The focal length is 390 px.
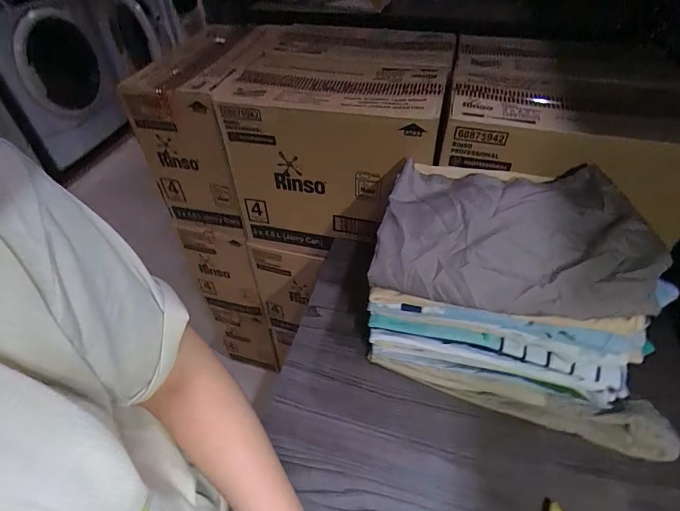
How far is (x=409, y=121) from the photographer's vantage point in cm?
60.5

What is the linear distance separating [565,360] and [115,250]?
1.661 feet

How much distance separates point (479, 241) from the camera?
48.8cm

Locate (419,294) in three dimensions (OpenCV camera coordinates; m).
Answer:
(0.099, 0.048, 0.486)

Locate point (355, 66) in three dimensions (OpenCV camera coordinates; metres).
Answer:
(0.029, -0.364, 0.746)

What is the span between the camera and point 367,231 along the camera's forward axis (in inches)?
31.34

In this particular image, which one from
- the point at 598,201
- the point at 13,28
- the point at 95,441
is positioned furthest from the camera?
the point at 13,28

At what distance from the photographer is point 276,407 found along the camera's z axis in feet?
1.829

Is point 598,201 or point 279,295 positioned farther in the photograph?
point 279,295

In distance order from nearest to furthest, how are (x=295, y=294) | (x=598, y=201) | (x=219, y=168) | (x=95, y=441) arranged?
(x=95, y=441) < (x=598, y=201) < (x=219, y=168) < (x=295, y=294)

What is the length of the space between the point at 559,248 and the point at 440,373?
0.778 feet

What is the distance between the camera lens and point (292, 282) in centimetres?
96.6

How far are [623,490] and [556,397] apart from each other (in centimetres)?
12.5

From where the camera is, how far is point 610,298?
0.424m

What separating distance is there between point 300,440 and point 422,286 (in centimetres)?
27.2

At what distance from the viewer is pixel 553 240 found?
18.74 inches

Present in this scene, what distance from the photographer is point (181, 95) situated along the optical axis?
695 millimetres

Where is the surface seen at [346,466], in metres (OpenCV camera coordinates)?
(0.008, 0.278, 0.510)

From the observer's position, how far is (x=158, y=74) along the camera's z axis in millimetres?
754

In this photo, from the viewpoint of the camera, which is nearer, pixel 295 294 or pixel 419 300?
pixel 419 300

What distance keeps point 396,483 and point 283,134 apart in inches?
22.28

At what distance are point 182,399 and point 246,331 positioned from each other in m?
0.962
